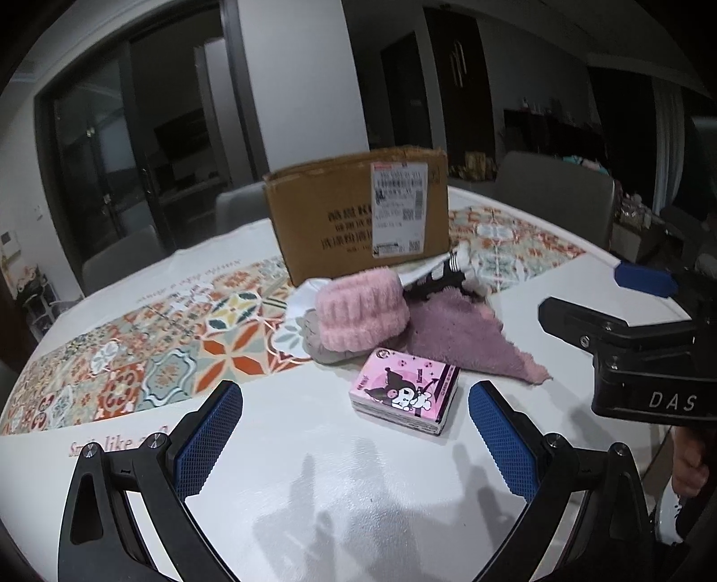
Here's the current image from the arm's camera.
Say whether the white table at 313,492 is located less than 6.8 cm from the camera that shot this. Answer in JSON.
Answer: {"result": false}
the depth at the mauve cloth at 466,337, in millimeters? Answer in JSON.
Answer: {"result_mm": 217}
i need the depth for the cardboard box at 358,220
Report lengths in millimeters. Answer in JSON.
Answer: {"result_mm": 331}
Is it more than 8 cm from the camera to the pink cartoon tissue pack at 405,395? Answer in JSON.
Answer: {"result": true}
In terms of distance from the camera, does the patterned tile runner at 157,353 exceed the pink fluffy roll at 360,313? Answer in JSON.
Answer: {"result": true}
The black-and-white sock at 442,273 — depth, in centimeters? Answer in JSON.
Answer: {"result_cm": 25.0}
